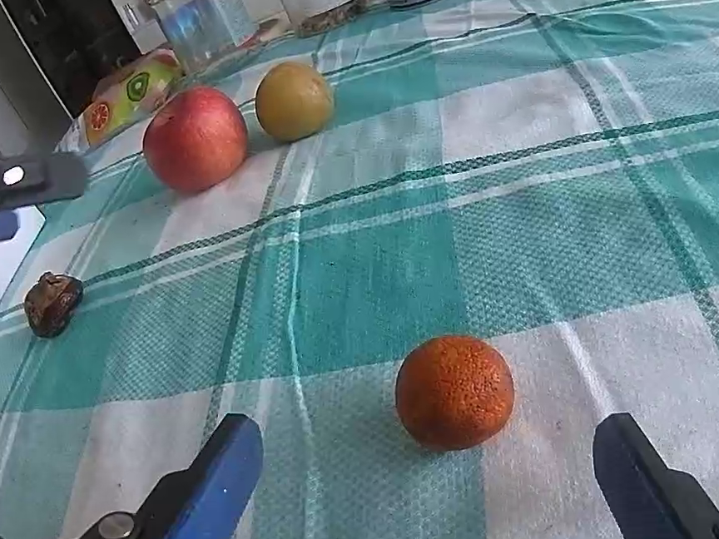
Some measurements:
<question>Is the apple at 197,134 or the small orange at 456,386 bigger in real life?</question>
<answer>The apple.</answer>
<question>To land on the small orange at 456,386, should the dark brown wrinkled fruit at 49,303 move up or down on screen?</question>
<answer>Down.</answer>
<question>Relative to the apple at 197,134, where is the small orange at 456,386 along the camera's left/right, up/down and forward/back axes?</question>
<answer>Right 139 millimetres, down 112 millimetres, back 138 millimetres.</answer>
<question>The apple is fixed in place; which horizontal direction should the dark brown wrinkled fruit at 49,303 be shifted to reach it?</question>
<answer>Right.</answer>
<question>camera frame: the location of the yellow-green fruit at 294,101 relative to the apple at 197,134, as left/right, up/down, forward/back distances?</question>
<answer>Right 54 millimetres, up 21 millimetres, forward 16 millimetres.</answer>
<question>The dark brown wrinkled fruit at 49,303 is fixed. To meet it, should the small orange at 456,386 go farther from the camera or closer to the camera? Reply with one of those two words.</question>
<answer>Farther.</answer>
